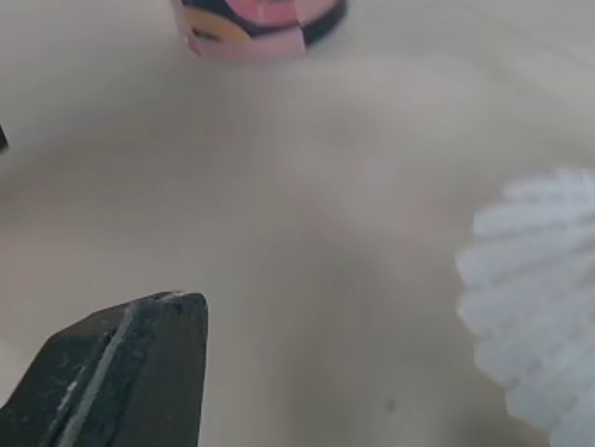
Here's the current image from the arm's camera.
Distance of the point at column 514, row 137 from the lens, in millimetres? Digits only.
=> 191
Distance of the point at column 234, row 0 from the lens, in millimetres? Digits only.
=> 232
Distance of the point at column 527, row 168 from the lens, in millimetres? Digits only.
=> 180
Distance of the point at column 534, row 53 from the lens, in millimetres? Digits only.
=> 219
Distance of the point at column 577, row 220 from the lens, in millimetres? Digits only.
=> 161
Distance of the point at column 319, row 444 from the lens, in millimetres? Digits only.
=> 137
